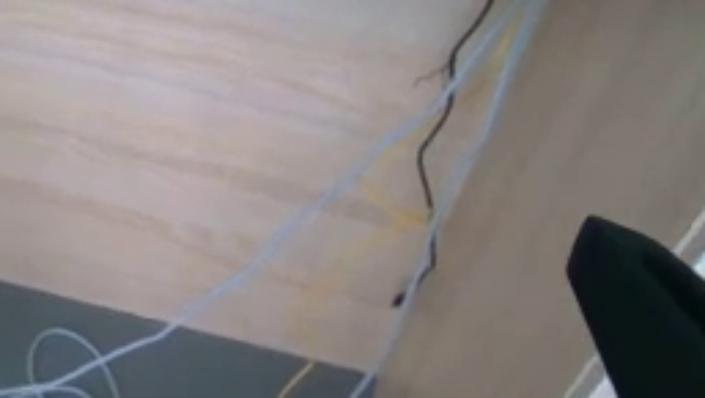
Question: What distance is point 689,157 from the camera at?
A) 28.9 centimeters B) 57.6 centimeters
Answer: B

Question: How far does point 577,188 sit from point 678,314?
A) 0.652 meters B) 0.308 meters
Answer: A

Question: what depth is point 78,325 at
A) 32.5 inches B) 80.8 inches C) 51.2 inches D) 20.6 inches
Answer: C

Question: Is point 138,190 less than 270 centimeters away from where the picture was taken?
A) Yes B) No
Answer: A

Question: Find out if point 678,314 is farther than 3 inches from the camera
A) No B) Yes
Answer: B

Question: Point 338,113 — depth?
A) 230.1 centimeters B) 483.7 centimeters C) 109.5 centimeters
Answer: C

